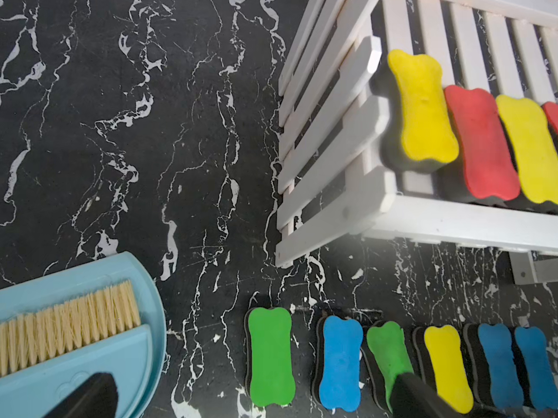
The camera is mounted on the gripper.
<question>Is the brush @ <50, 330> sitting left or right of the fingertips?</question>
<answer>left</answer>
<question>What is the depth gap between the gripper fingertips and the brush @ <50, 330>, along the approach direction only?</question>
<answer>roughly 0.104 meters</answer>
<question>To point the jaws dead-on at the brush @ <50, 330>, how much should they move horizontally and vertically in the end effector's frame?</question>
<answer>left by 0.159 meters, down by 0.083 meters</answer>
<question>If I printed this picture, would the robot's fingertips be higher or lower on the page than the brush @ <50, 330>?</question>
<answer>lower</answer>
